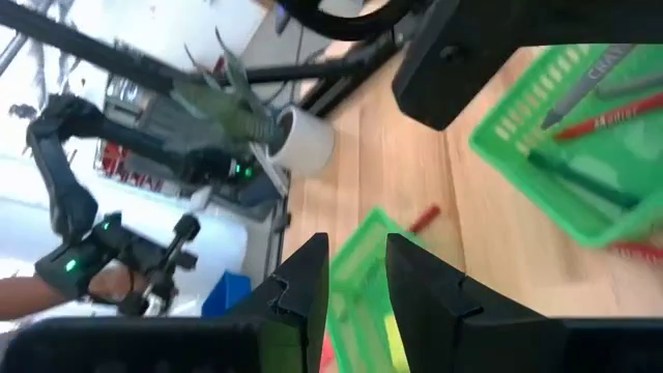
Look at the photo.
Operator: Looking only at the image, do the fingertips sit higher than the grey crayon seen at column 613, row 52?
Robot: Nope
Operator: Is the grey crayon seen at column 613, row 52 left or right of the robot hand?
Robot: Right
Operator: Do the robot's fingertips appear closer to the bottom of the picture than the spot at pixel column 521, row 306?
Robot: Nope
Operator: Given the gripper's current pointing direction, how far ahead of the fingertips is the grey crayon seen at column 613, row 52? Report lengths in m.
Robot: 0.138 meters
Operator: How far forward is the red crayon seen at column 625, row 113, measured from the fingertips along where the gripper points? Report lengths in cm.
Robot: 12.1 centimeters
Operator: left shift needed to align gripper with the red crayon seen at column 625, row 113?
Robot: Nope
